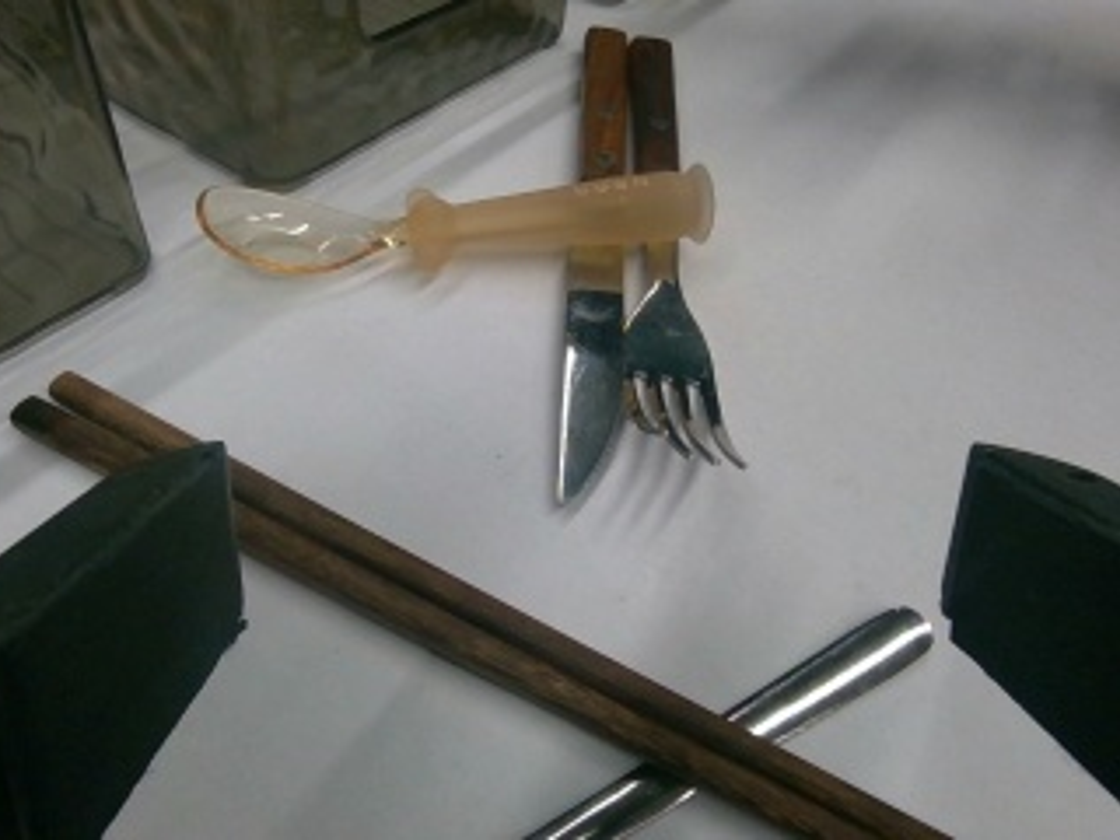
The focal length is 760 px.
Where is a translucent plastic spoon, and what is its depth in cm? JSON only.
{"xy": [288, 236], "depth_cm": 19.6}
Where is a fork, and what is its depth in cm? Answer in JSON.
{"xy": [666, 358], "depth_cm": 18.4}
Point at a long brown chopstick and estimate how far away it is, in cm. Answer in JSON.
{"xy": [295, 537], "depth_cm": 14.2}
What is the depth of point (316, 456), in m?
0.16
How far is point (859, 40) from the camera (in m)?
0.33
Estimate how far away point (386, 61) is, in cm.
21.4
